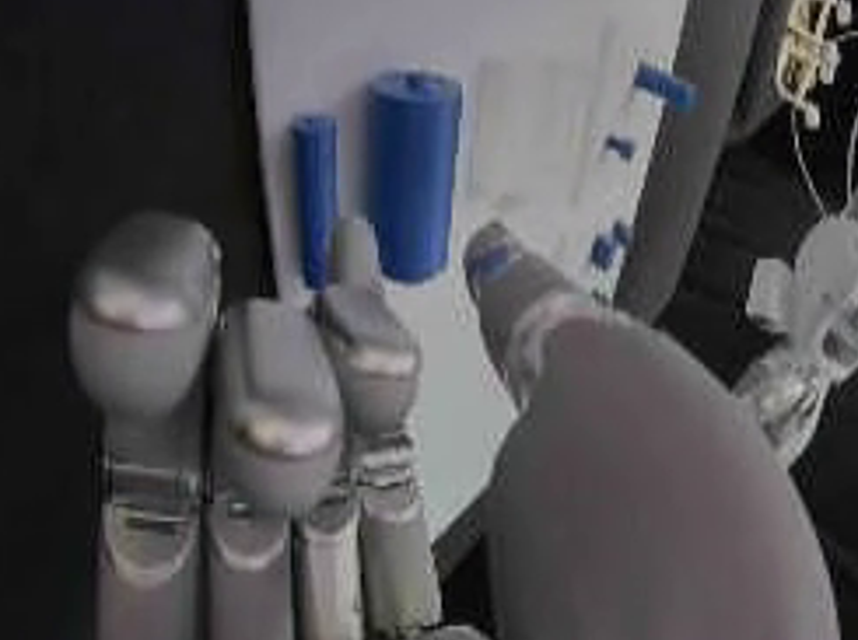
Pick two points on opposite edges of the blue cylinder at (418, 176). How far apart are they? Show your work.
True span ≈ 3.0 cm
Endpoints: (369, 176), (453, 176)
Span in pixels = 453 - 369 = 84 px
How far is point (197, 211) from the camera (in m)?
0.14
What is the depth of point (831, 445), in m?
1.16
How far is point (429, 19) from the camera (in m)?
0.16
